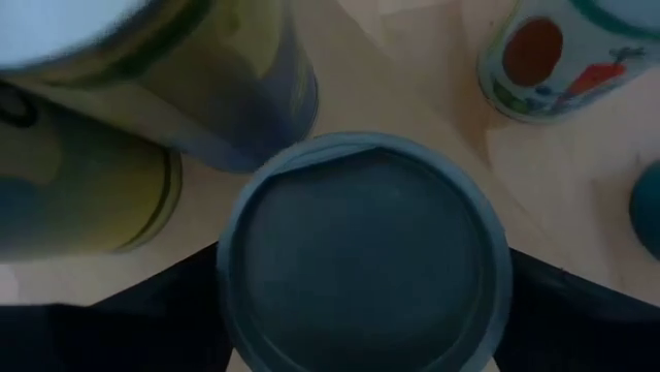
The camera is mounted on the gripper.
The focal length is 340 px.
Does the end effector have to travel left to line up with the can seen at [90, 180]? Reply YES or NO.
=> YES.
